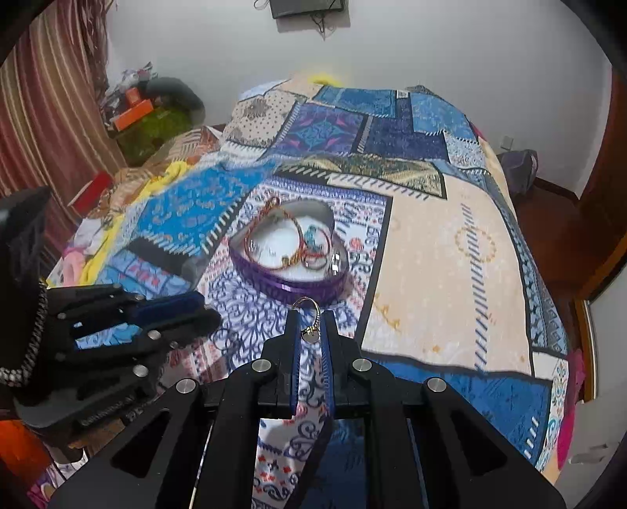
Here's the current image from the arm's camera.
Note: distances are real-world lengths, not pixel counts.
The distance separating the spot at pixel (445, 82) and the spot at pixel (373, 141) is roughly 1039 mm.
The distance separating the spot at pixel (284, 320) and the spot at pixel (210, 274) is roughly 101 mm.
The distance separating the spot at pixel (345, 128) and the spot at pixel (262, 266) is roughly 470 mm.
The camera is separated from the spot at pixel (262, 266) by 179 mm.
